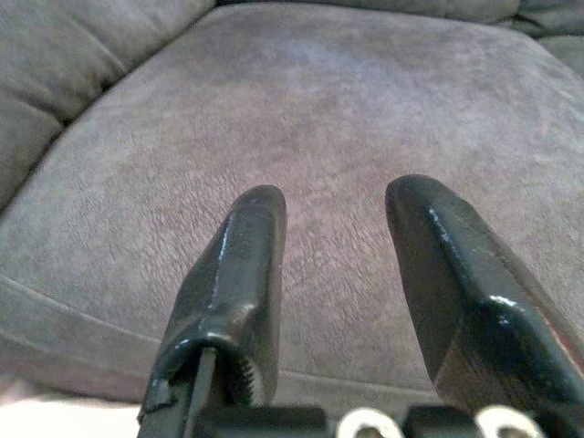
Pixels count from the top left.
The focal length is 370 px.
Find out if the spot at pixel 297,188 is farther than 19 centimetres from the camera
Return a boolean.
true

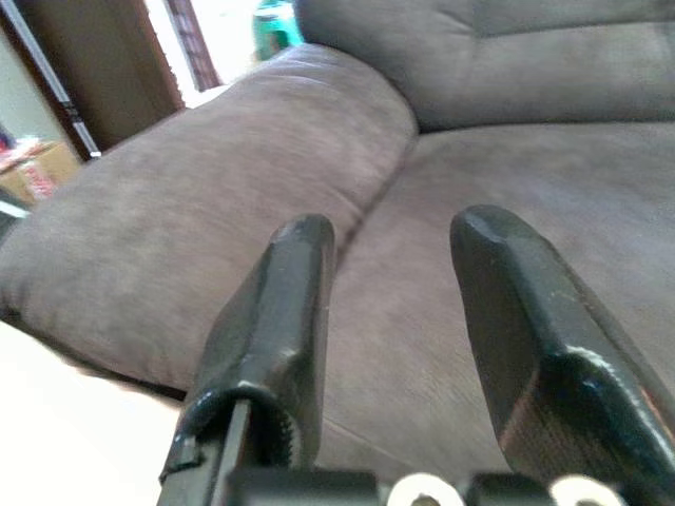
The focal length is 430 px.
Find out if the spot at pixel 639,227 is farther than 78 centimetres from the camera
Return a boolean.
false

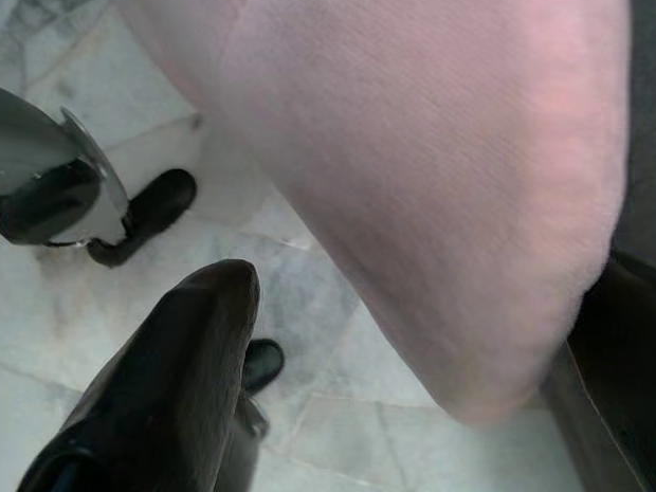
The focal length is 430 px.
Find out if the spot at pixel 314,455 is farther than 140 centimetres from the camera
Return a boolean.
false

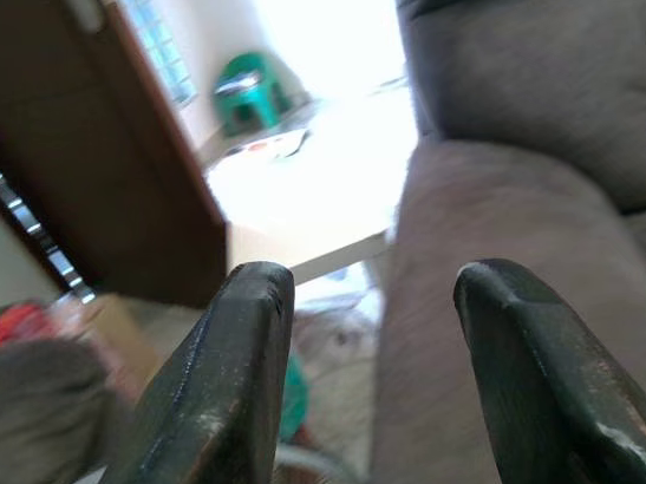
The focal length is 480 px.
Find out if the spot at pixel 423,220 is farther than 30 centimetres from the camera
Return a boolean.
true

